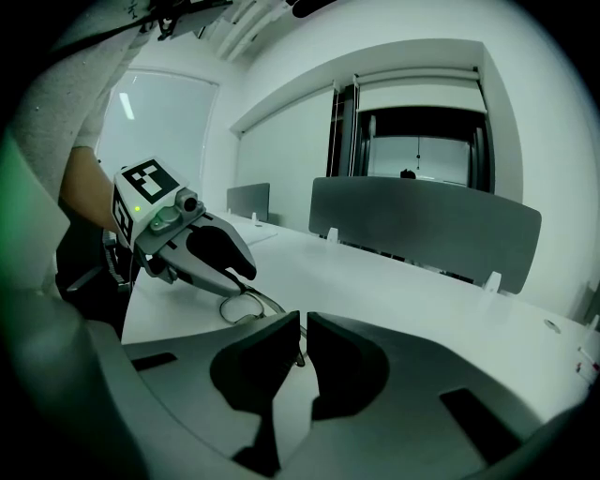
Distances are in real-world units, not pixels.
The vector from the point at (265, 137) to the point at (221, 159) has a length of 70.6 cm.
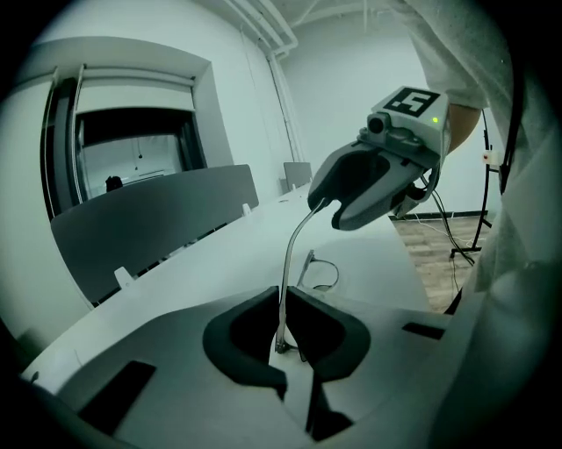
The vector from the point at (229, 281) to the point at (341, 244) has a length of 23.6 cm.
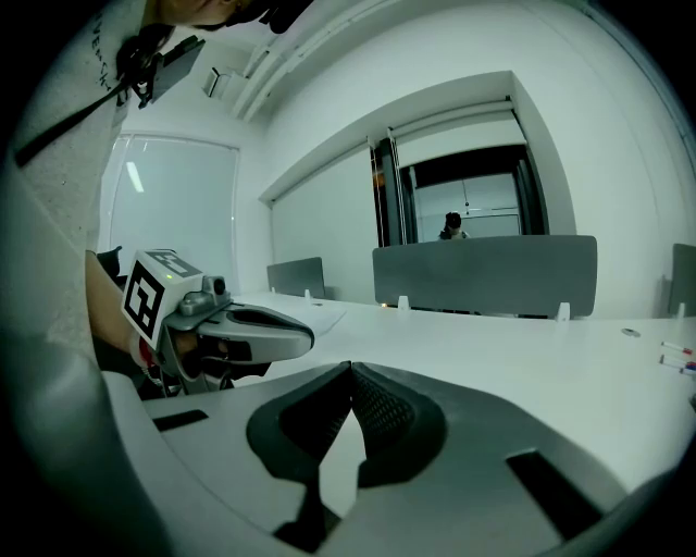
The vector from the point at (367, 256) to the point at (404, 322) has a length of 57.2 cm.
